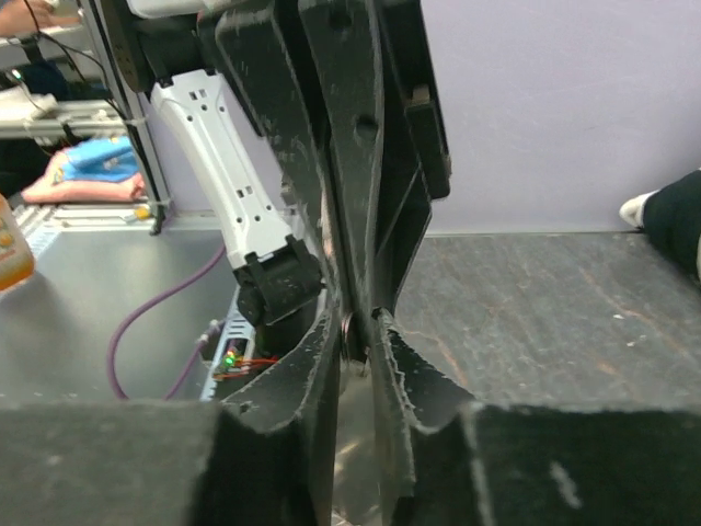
Depth to the surface at (x=682, y=318), please. Answer in millimeters. Use a full sentence.
Along the camera's viewing axis, the surface at (x=682, y=318) is 593 millimeters out.
Can you tell me whether the surface at (x=276, y=253) or the surface at (x=355, y=263) is closer to the camera? Use a full sentence.
The nearer to the camera, of the surface at (x=276, y=253) and the surface at (x=355, y=263), is the surface at (x=355, y=263).
The surface at (x=665, y=370) — depth in millimeters? Use a full sentence.
From the lens, the surface at (x=665, y=370) is about 533 millimeters away.
